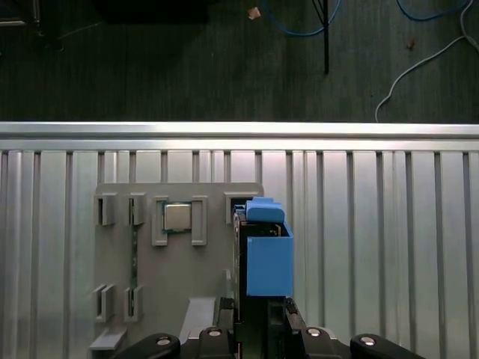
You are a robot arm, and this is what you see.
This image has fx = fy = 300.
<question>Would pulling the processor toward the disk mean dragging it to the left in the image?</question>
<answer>No.</answer>
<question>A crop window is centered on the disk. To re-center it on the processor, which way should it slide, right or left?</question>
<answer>Left.</answer>
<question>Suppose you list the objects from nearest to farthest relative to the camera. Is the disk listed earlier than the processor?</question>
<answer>Yes.</answer>
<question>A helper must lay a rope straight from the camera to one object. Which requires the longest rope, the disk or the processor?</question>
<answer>The processor.</answer>
